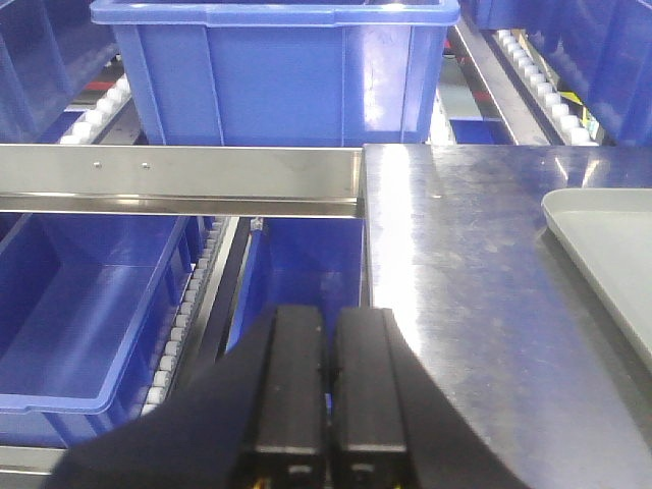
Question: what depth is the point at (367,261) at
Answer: About 37.8 centimeters.

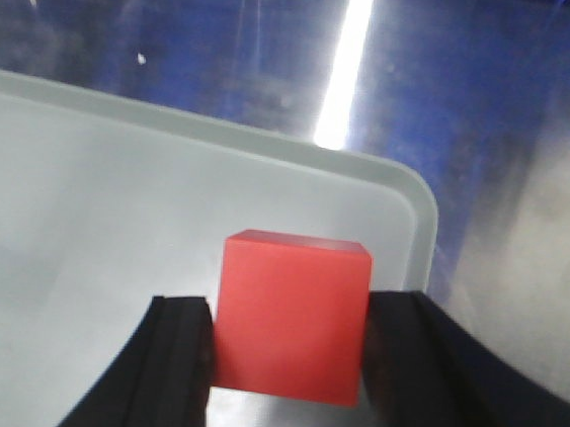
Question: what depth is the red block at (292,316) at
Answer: About 10.9 centimeters.

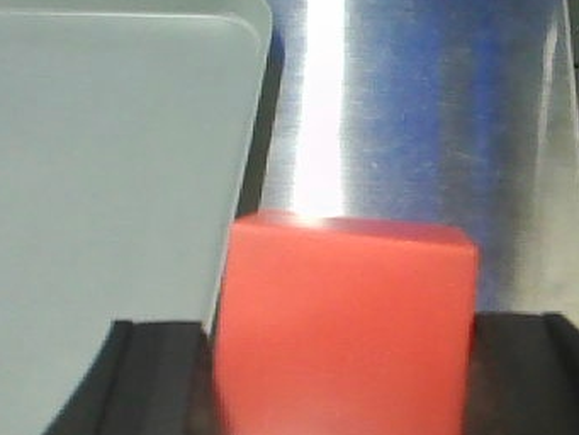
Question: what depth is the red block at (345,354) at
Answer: About 10.6 centimeters.

